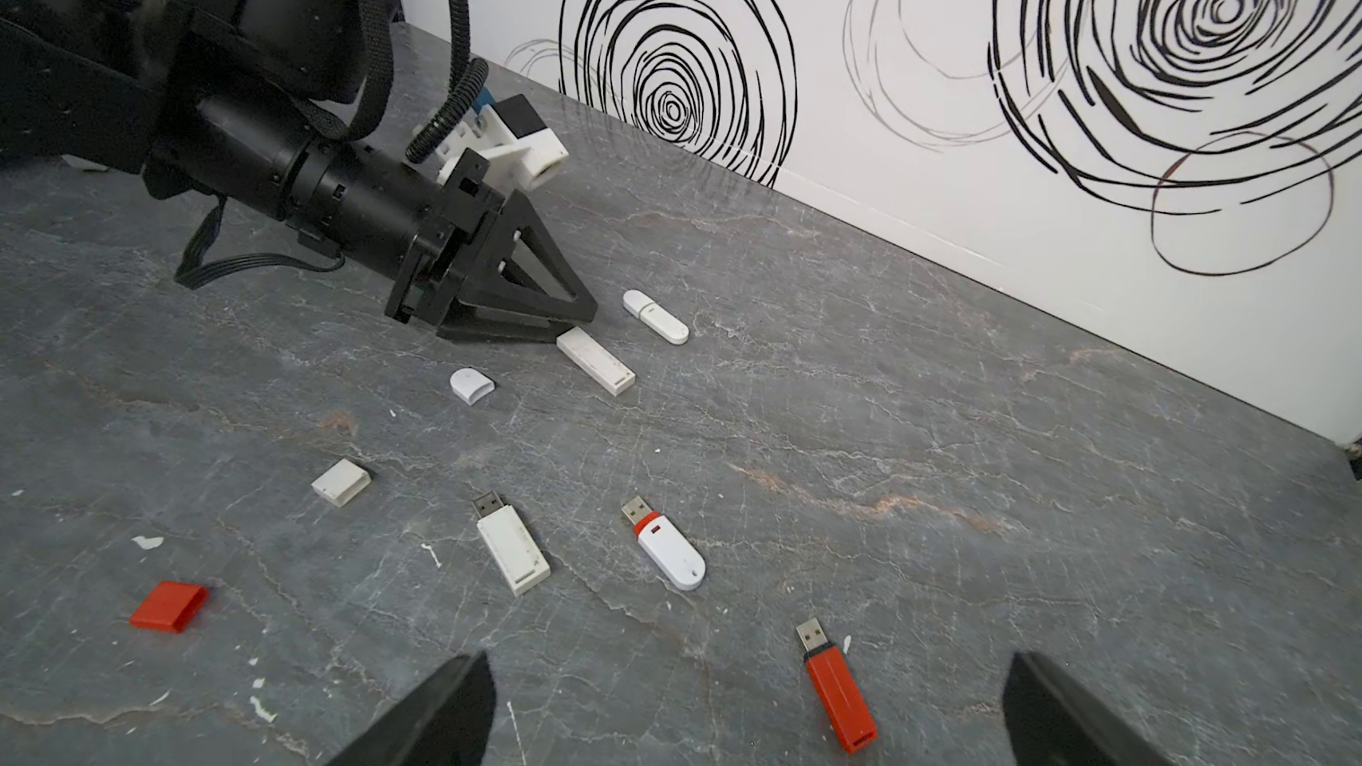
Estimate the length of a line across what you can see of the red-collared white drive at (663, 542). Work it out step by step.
Actual size ≈ 5.7 cm
Opposite edges: (628, 501), (699, 585)
Size in pixels = √((699 − 628)² + (585 − 501)²) = 110 px
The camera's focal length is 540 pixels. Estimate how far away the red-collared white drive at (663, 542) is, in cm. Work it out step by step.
Distance = focal length × actual size ÷ size in pixels = 540 × 5.7 ÷ 110 = 28.0 cm
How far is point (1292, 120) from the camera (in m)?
0.420
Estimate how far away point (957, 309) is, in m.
0.494
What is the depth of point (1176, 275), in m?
0.500
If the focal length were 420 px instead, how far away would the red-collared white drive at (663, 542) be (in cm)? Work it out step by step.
Distance = focal length × actual size ÷ size in pixels = 420 × 5.7 ÷ 110 = 21.8 cm
